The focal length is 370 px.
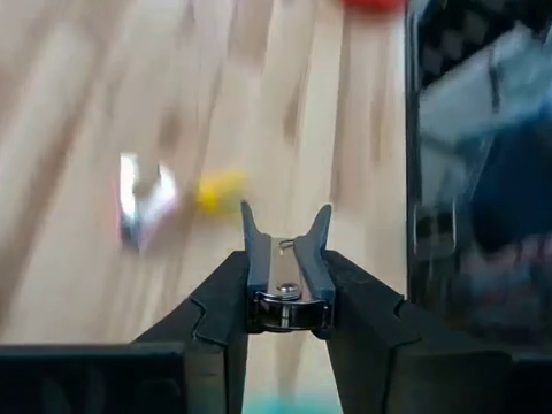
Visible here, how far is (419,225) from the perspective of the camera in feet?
1.229

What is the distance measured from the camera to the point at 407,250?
381 millimetres

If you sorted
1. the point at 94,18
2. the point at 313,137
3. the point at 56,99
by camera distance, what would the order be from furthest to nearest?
the point at 313,137 → the point at 94,18 → the point at 56,99

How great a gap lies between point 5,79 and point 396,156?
367 mm

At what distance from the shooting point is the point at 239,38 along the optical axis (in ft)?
1.202

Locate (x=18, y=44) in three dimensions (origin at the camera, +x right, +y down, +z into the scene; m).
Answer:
(-0.192, -0.122, 0.263)

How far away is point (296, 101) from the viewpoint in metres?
0.375

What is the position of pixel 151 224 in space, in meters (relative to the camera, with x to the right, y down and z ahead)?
(-0.088, 0.013, 0.256)

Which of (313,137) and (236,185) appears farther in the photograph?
(313,137)

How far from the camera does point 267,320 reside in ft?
0.280

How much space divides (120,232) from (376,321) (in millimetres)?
227

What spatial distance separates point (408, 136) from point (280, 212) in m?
0.202

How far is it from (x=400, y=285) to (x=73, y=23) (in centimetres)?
36.9

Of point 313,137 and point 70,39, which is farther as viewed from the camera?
point 313,137

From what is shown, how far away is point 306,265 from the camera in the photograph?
0.316 feet

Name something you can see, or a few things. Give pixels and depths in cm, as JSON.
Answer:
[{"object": "small dark stapler remover", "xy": [282, 265], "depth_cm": 9.7}]

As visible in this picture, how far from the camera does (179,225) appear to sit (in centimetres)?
28.0

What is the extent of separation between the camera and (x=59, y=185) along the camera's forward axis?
24.7 centimetres
